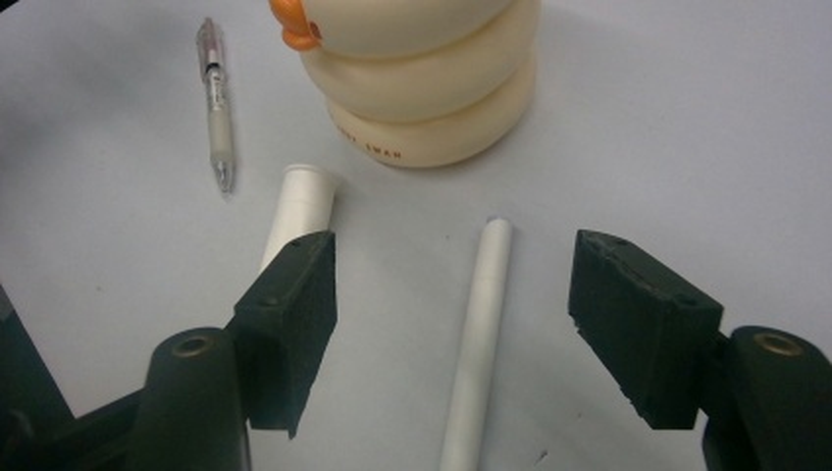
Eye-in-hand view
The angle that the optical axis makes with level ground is 62°.
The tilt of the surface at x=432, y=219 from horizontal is 0°.
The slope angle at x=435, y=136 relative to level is 78°.
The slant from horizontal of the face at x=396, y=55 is 71°.
